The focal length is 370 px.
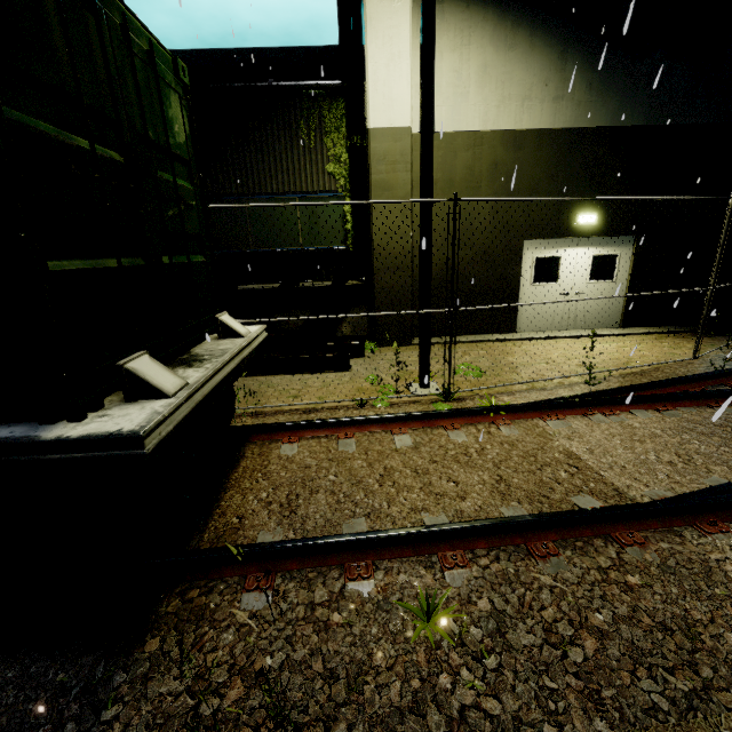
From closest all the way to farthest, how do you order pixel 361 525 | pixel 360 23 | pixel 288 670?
pixel 288 670 → pixel 361 525 → pixel 360 23

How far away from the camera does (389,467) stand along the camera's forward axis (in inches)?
160

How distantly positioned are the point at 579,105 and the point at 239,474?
10.8 m

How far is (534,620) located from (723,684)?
3.20 feet

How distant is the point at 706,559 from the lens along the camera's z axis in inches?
108

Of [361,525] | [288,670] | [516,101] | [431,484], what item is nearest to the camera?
[288,670]

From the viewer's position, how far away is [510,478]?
377cm

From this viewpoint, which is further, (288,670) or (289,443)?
(289,443)

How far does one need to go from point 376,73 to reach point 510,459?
8.38 meters

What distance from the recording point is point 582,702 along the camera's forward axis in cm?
200

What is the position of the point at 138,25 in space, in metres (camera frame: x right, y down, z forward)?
(-1.81, -2.71, 2.91)

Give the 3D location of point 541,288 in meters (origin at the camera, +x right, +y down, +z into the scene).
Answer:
(4.80, -2.11, 10.01)

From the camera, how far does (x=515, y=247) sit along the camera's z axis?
31.4 ft

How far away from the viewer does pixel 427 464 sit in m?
4.07

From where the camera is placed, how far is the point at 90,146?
2240 mm

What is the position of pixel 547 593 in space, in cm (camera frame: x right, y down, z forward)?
(125, 157, 253)

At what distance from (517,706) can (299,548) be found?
62.9 inches

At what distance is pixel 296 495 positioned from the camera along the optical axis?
3662mm

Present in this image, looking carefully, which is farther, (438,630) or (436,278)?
(436,278)

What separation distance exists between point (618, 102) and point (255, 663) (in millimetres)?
12268

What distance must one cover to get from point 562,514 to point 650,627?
2.65 feet

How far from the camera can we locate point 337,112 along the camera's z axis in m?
9.93

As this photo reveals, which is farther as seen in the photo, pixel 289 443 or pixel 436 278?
pixel 436 278
